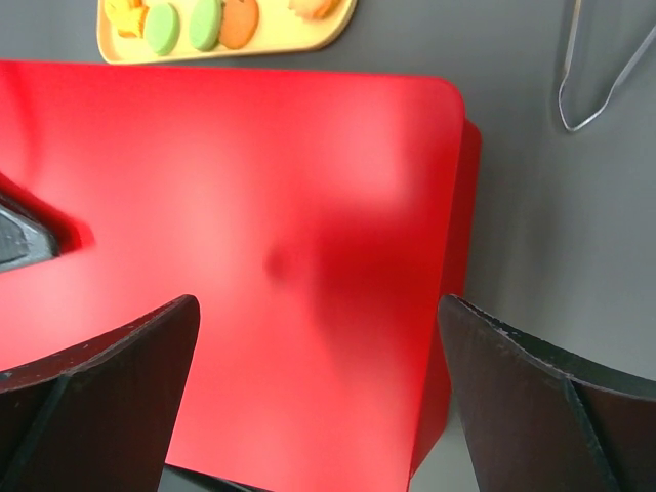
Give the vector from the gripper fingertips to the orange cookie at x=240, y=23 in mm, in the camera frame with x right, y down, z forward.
[-64, -195, 158]

